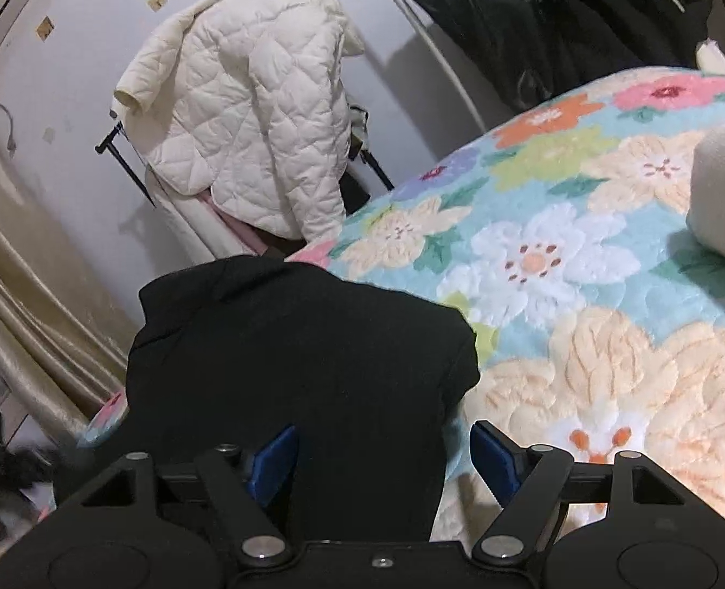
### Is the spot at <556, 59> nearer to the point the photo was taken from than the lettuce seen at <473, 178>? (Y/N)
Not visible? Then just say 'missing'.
missing

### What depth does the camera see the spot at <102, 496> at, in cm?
6.4 cm

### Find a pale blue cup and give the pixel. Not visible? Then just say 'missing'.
missing

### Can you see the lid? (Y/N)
N

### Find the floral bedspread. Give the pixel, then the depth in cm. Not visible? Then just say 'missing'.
<577, 267>, 24.2 cm

